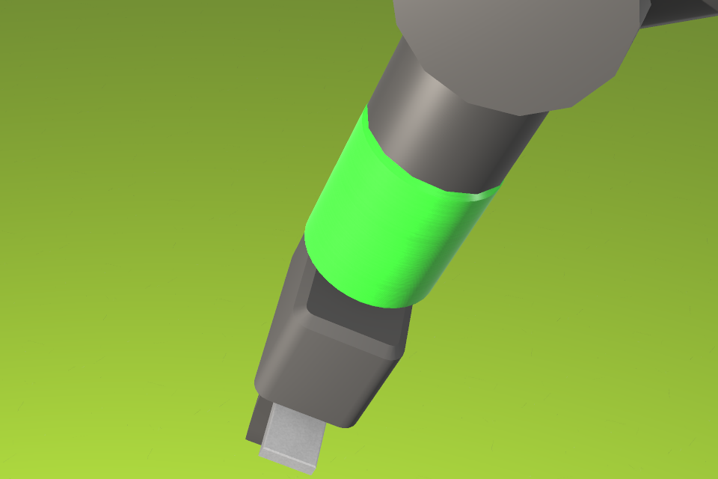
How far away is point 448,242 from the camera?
0.333 meters

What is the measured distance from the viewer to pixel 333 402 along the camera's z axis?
365mm

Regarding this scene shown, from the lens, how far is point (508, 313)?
182.5 cm

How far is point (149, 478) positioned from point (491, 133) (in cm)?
130.3

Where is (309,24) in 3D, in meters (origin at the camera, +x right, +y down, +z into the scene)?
(-0.129, -0.557, 2.723)

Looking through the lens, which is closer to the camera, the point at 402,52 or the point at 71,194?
the point at 402,52

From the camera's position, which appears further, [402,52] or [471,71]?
[402,52]

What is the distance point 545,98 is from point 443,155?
44mm

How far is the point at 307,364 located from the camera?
354 mm

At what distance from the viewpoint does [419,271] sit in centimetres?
34.0

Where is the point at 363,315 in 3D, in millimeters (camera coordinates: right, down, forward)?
(2, 25, 350)

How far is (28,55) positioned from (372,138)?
7.790 feet

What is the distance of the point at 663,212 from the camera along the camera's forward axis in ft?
6.883

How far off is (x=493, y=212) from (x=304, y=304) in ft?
5.752

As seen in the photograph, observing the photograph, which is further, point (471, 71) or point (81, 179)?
point (81, 179)

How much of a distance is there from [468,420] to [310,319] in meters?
1.314

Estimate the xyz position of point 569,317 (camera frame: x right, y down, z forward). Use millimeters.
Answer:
(366, 136, 1824)

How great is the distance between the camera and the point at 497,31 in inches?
10.37

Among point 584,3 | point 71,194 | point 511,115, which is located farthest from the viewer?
point 71,194

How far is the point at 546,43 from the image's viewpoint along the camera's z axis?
26.0 cm

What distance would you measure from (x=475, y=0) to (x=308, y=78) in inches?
88.60

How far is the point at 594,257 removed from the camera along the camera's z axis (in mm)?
1968

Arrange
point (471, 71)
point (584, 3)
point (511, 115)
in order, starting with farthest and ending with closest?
point (511, 115)
point (471, 71)
point (584, 3)
